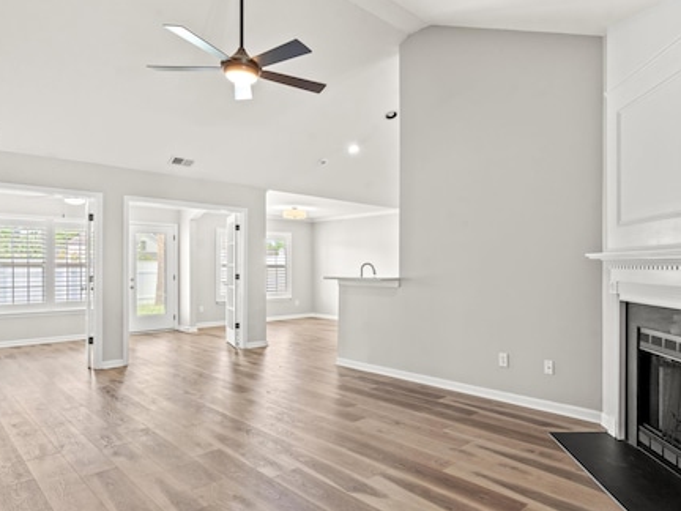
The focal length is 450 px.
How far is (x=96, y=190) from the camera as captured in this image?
19.8 feet

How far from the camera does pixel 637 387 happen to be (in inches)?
109

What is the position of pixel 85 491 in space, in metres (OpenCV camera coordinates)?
(-1.38, 1.31, 2.67)

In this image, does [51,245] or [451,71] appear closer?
[451,71]

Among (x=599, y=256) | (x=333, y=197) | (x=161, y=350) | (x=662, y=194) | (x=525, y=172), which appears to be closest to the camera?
(x=662, y=194)

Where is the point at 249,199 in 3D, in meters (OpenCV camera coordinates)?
(-1.35, -0.86, 7.25)

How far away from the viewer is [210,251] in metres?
9.60

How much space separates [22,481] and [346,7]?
4323mm

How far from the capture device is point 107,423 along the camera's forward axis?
381cm

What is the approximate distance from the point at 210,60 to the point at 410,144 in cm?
211

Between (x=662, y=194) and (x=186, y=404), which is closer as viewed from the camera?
(x=662, y=194)

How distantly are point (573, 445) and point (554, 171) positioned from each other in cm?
214

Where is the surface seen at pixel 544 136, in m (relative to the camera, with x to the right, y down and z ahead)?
(1.74, -1.01, 3.58)

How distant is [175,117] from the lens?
541cm

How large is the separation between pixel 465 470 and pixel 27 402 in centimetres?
407

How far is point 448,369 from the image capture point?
170 inches

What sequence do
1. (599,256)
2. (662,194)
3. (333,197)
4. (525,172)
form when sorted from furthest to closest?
1. (333,197)
2. (525,172)
3. (599,256)
4. (662,194)

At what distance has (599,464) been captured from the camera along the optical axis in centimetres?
252

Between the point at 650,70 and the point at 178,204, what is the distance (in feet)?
19.0

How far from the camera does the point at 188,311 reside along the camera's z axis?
30.2ft

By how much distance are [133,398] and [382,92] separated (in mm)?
4549

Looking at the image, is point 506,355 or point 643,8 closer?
point 643,8

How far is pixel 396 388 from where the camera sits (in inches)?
174
